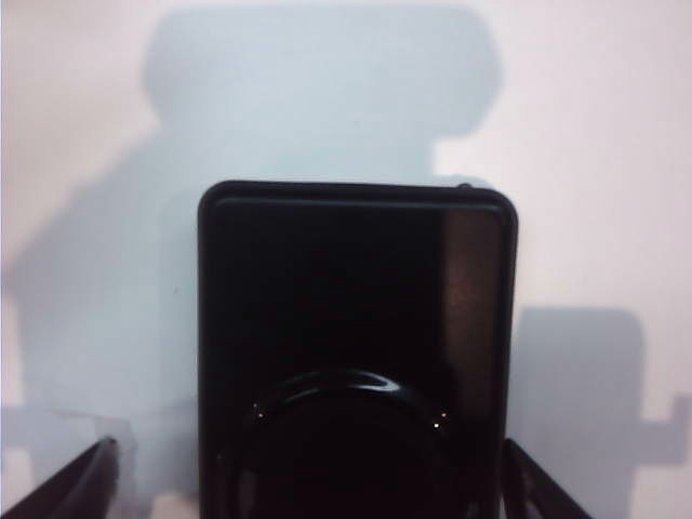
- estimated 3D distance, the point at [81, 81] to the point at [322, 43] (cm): 6.0
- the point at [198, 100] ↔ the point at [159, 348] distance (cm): 6.4
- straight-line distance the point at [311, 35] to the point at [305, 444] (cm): 9.6
